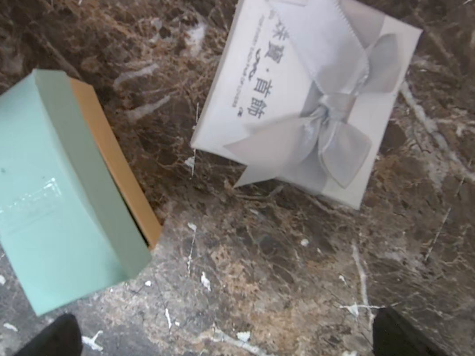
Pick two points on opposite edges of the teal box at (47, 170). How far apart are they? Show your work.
Physical size: about 7.9 cm
Opposite edges: (8, 90), (106, 287)
Size in pixels = sqrt((106 - 8)^2 + (287 - 90)^2) = 220 px
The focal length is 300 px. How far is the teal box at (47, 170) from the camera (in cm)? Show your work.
Distance = focal length * physical size / size in pixels = 300 * 7.9 / 220 = 10.8 cm
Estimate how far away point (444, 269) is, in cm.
16.9
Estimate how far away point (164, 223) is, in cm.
15.5
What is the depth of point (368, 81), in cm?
11.3
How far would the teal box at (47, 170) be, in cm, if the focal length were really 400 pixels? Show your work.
Distance = focal length * physical size / size in pixels = 400 * 7.9 / 220 = 14.4 cm
